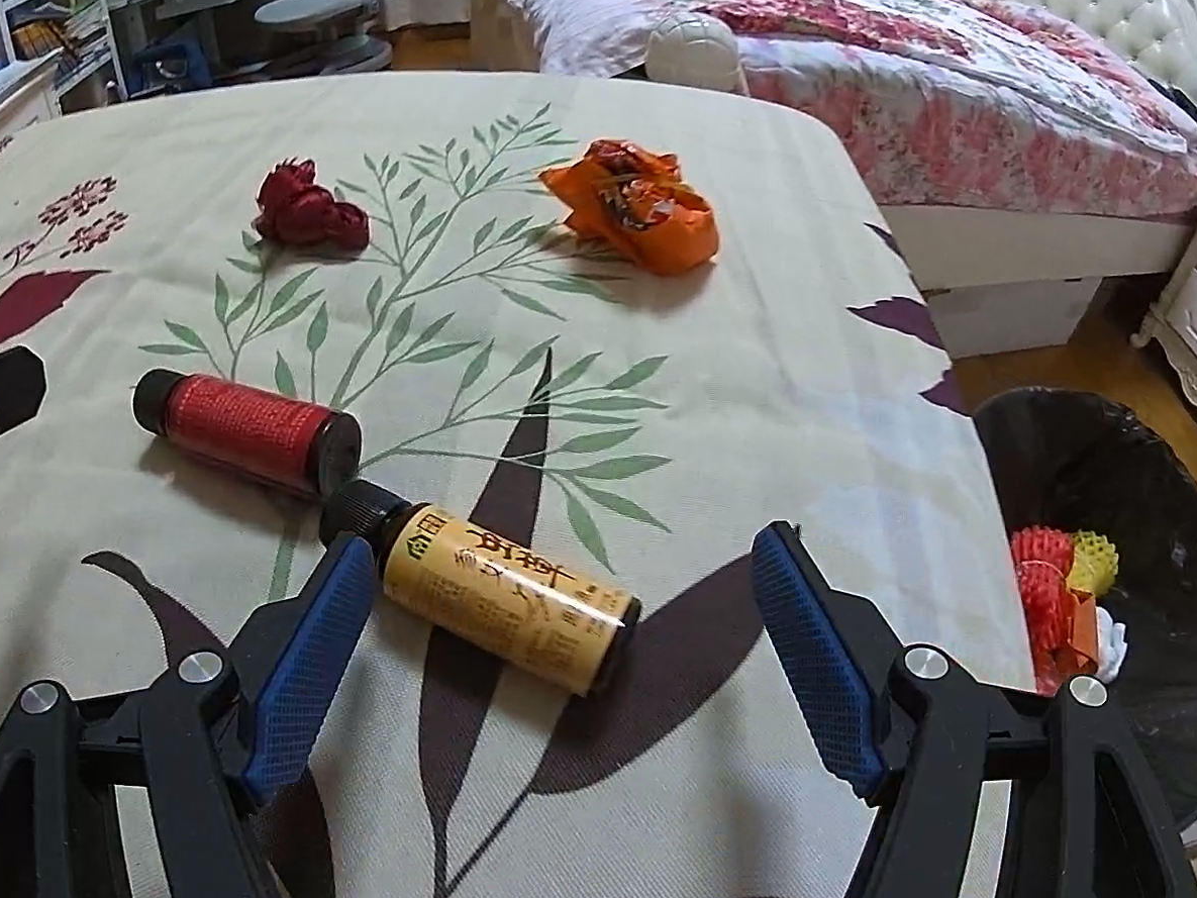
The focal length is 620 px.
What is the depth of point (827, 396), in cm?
18.5
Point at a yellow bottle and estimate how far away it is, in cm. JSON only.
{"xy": [511, 596], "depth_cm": 11.3}
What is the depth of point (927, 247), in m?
0.815
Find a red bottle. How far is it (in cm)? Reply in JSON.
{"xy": [245, 426], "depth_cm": 13.8}
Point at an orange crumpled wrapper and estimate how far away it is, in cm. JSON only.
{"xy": [634, 207], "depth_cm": 20.0}
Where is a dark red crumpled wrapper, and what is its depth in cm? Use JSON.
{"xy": [311, 213], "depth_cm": 21.4}
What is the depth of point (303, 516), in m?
0.146
